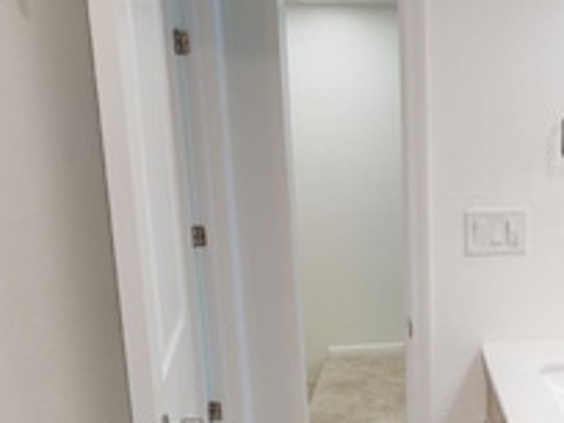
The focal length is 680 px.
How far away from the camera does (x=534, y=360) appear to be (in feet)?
5.38

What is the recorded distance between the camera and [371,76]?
4095 millimetres

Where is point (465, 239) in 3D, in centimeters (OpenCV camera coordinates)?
(48, 7, 176)

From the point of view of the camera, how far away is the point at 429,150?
68.5 inches

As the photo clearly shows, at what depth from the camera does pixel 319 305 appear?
436 centimetres

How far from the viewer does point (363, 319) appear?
172 inches

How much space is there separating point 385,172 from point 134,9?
9.47 ft

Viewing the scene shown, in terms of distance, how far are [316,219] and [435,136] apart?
8.30 ft

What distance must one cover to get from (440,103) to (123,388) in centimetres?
104

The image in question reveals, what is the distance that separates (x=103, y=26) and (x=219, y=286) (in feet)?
6.35

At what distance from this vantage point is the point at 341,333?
4.39 metres

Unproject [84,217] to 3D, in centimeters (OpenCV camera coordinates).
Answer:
(-37, 1, 167)

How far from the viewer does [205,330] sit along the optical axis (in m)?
3.03

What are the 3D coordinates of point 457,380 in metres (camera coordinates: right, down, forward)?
(0.48, 0.47, 1.82)

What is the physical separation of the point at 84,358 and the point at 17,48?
623mm

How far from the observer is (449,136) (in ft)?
5.67

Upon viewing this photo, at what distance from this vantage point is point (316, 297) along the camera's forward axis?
4343mm

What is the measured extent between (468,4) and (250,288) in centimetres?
174
